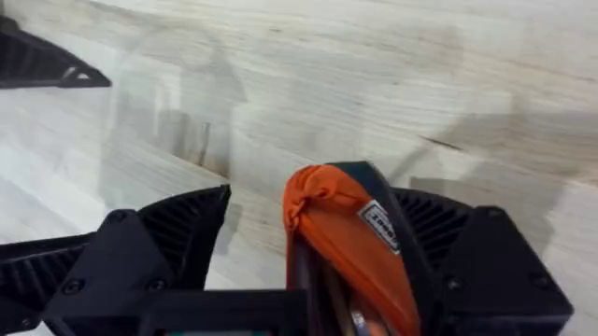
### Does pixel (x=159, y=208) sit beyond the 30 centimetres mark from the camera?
no

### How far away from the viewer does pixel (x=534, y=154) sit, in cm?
22.5 centimetres

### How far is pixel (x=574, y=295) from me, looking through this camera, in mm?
216 millimetres

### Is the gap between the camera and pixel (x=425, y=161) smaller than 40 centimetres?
yes

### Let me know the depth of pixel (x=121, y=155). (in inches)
15.6 inches

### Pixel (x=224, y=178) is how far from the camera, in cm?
33.3 centimetres

